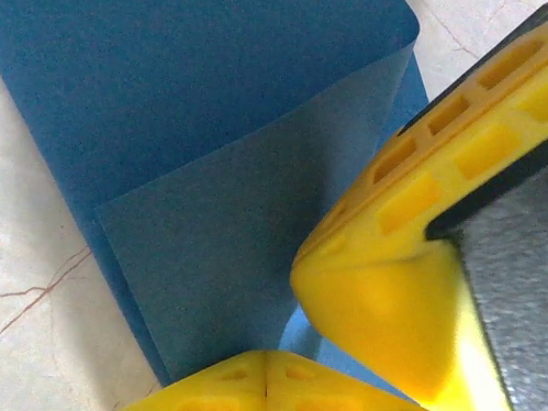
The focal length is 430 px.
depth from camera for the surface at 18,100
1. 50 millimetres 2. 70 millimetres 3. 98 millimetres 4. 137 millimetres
2
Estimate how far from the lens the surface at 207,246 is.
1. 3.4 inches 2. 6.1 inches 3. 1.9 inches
1
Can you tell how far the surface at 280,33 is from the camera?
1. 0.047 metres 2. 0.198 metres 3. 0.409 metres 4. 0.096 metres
4
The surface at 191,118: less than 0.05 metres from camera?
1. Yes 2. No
2
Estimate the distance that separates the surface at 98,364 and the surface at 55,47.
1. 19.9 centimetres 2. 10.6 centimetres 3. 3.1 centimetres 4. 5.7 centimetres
4
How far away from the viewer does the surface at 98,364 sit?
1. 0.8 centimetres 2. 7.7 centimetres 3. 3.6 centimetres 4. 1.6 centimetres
2
